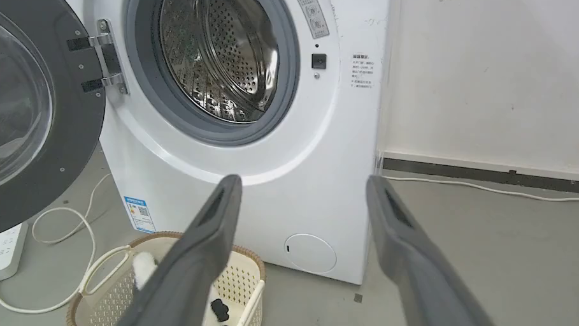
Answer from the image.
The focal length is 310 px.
1. Assess if the spot at (246, 34) is at a larger distance from the camera than the spot at (362, 308). (Y/N)
Y
2. How much farther than the spot at (1, 34) is the spot at (571, 233) from the camera? Round it.
33 cm
3. Need depth of the spot at (297, 91) from the camera. Round it.
51 cm
4. Along the viewing direction, how far away is the spot at (157, 71)? Round it.
62 cm
5. Please report the distance between the lens and the spot at (328, 4). Round it.
43 cm
6. Determine the distance from the spot at (297, 91) to the spot at (328, 4). Round it.
13 cm
7. Could you work out the distance between the spot at (246, 34) and the spot at (571, 233)? Round it.
99 cm
